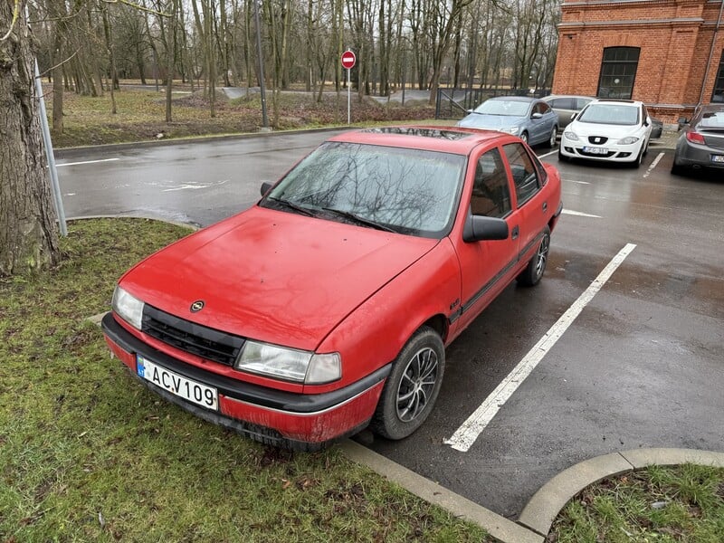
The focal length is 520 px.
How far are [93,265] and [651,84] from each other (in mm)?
23041

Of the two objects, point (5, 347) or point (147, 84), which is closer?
point (5, 347)

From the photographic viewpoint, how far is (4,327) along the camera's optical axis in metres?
3.96

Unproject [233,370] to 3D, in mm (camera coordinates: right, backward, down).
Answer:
(-612, -2467, 473)

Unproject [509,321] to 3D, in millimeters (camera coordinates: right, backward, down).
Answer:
(1328, -4664, 454)

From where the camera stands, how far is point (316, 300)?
8.55ft

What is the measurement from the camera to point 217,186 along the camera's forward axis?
10.1 meters

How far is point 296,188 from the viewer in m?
3.98

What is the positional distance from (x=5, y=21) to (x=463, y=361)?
4.73 m

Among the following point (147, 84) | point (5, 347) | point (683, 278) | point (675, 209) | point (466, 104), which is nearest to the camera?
point (5, 347)

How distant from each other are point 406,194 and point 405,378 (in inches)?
52.9

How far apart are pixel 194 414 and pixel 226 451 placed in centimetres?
27

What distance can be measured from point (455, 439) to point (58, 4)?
1382cm

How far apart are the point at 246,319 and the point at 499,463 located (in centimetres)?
162

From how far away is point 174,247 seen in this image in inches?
132

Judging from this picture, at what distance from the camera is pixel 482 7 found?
4659cm

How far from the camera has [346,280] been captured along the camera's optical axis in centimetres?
277

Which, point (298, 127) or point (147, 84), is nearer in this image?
point (298, 127)

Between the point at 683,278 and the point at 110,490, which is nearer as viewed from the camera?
the point at 110,490

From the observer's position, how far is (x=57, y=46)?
566 inches

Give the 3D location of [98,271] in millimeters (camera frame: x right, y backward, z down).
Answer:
(-2596, -5082, -4)

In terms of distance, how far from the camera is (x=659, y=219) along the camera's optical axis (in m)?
8.41

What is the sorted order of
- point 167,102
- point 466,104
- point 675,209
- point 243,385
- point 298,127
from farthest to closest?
point 466,104 → point 298,127 → point 167,102 → point 675,209 → point 243,385
